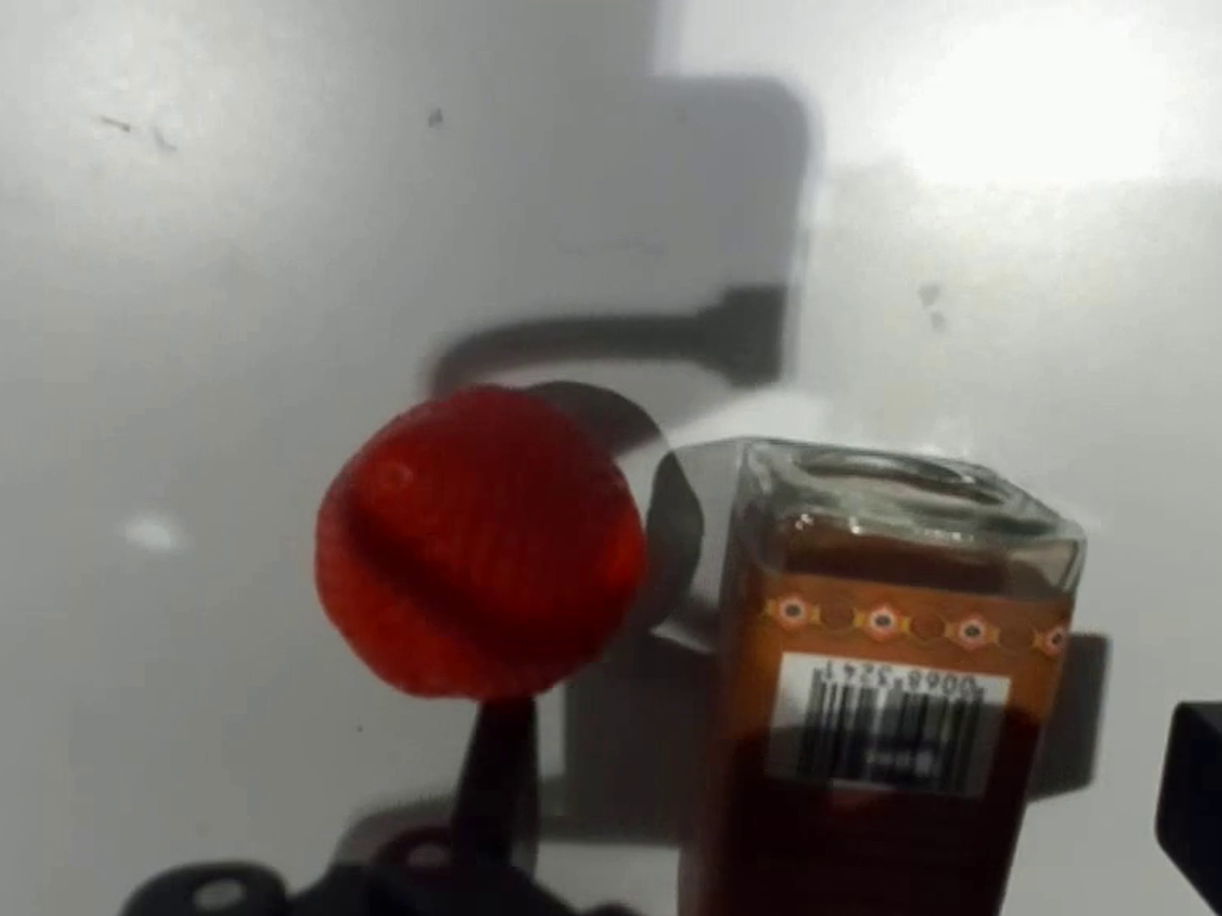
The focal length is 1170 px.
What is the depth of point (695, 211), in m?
0.175
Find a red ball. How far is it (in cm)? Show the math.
Pixel: (477, 515)
Edge pixels: (367, 663), (591, 439)
Apparent size = sqrt((591 - 367)^2 + (663 - 439)^2) = 317 px
True size: about 4.2 cm
Depth = focal length * true size / apparent size = 1170 * 4.2 / 317 = 15.5 cm
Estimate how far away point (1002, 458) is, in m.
0.187
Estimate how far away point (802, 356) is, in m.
0.182
